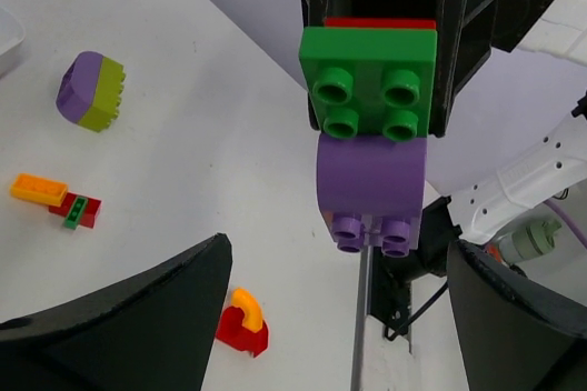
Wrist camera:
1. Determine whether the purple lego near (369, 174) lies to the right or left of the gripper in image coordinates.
Right
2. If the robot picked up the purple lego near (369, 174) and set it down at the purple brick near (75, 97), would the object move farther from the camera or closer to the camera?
Farther
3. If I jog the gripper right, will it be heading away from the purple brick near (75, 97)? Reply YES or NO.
YES
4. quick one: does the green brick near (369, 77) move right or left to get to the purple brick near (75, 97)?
Left
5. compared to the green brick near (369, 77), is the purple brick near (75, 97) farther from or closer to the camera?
Farther
